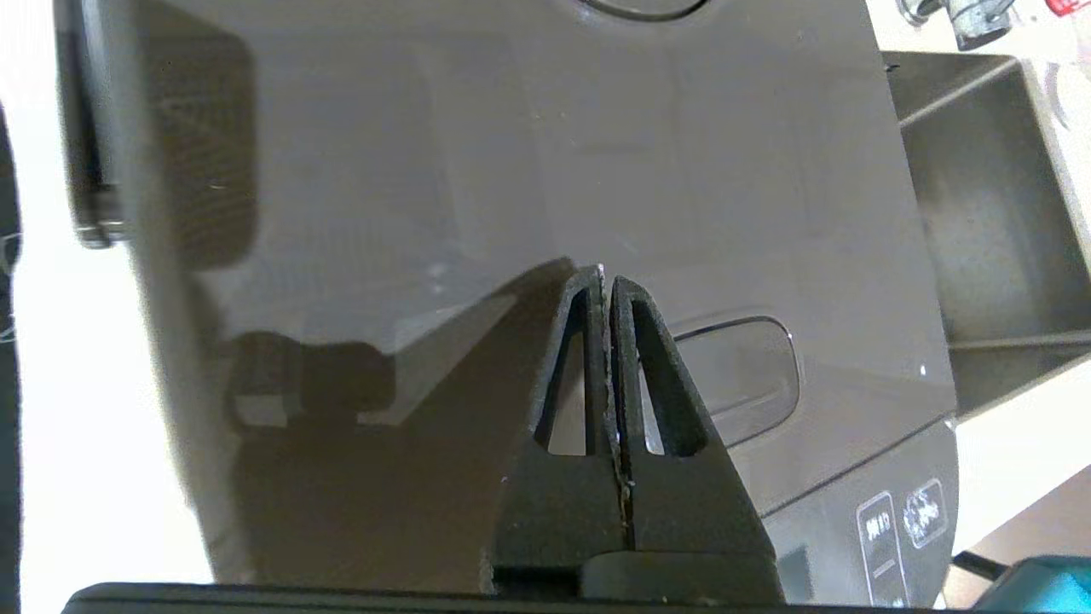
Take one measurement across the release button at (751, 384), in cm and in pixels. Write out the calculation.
Actual span ≈ 3.7 cm
Opposite edges: (727, 321), (769, 431)
Span in the image = √((769 − 727)² + (431 − 321)²) = 118 px
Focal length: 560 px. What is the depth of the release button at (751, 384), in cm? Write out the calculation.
Distance = focal length × actual span ÷ span in the image = 560 × 3.7 ÷ 118 = 17.6 cm
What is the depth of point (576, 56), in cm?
16.2
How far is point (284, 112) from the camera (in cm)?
12.8
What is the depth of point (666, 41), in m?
0.176
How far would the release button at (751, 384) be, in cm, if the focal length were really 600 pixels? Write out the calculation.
Distance = focal length × actual span ÷ span in the image = 600 × 3.7 ÷ 118 = 18.8 cm
